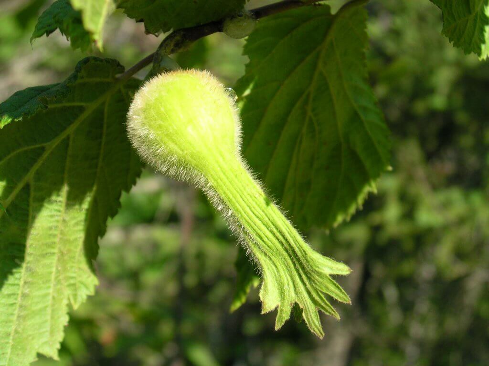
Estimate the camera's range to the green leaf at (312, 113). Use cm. Roughly 17.4 cm.
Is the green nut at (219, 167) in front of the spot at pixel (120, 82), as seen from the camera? Yes
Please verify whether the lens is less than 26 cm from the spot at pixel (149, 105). Yes
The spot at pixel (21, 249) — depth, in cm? It's about 15.7 cm away.
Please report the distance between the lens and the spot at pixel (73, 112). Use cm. Roughly 15.6 cm from the viewpoint.
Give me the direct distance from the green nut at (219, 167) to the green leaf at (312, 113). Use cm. ~4.5 cm
